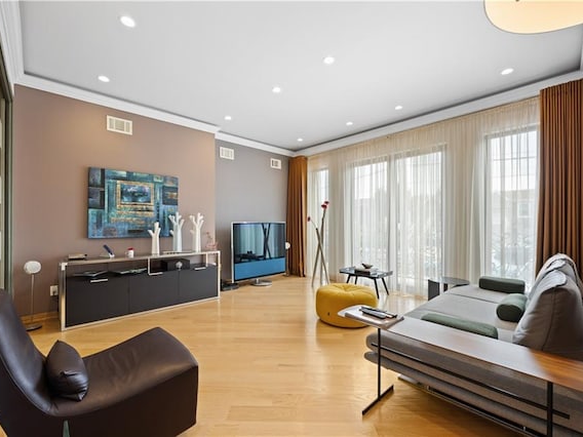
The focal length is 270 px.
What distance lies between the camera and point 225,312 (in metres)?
3.65

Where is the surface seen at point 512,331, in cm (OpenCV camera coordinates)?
(163, 84, 205)

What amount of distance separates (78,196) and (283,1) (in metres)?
3.23

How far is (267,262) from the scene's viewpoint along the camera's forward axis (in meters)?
5.33

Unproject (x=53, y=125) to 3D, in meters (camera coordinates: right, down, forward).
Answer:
(-2.83, -1.11, 3.24)

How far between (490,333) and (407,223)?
286 cm

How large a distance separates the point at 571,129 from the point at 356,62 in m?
2.35

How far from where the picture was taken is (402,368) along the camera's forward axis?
5.89 ft

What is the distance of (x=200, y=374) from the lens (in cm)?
215

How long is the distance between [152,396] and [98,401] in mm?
235

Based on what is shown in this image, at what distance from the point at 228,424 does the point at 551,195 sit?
3.80 meters

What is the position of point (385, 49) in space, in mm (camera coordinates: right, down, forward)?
(894, -1610, 2629)

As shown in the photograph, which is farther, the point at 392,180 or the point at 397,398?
the point at 392,180

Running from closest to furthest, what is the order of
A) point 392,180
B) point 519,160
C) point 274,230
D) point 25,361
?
point 25,361 → point 519,160 → point 392,180 → point 274,230

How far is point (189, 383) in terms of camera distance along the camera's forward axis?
1.51 metres

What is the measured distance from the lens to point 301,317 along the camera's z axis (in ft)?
11.3

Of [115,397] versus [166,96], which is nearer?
[115,397]

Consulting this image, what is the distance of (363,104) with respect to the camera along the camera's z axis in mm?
3861

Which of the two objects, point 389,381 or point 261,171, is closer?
point 389,381

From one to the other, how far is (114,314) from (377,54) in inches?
161

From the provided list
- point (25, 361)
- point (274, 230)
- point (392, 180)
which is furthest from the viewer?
point (274, 230)

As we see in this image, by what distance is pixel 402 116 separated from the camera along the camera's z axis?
169 inches

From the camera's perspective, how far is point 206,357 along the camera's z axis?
2431 millimetres
